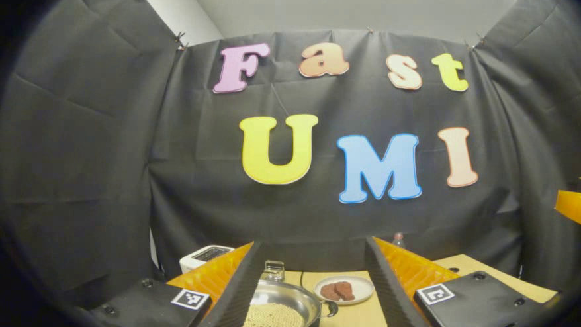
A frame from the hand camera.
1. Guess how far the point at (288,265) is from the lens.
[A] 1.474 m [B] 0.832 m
[B]
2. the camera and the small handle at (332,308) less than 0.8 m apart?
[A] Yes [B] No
[A]
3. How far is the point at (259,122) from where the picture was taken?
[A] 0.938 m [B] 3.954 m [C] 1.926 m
[A]
